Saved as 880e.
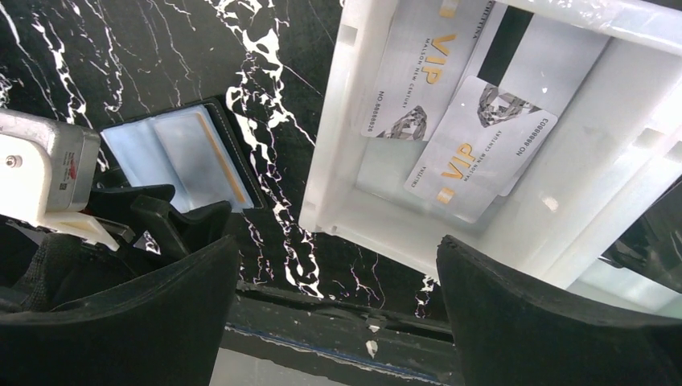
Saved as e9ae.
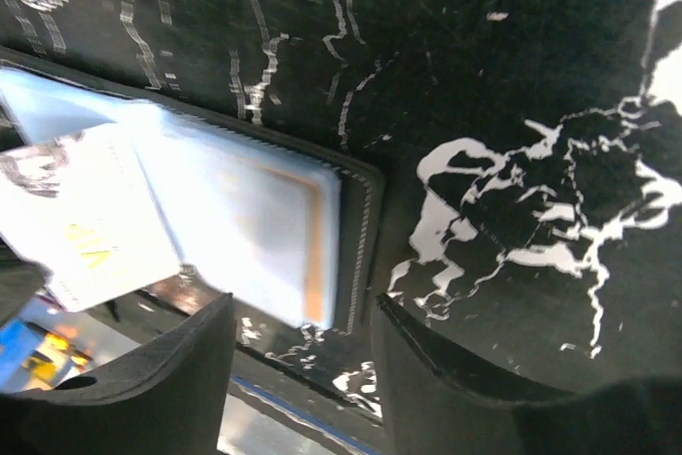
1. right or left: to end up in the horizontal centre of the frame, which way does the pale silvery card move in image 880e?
Left.
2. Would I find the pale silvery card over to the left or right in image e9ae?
Left.
